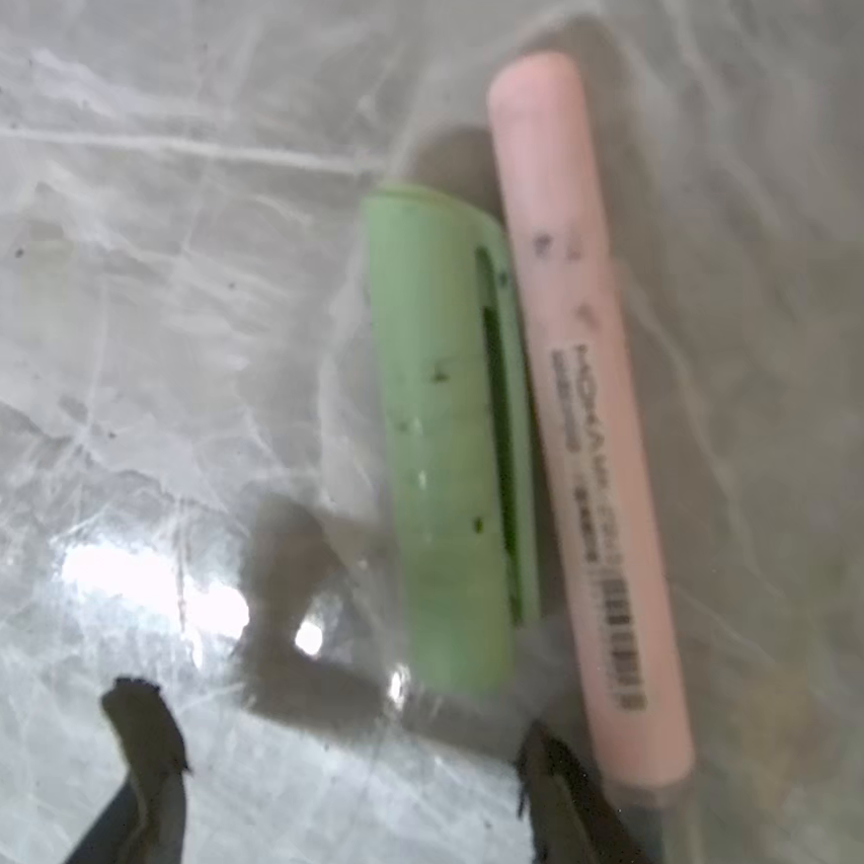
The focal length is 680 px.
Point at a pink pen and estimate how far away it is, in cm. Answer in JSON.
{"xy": [587, 418], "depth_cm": 7.7}
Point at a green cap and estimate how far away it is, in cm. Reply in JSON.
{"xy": [443, 439], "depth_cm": 8.1}
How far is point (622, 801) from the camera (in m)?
0.087
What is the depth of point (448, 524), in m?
0.083
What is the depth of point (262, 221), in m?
0.092
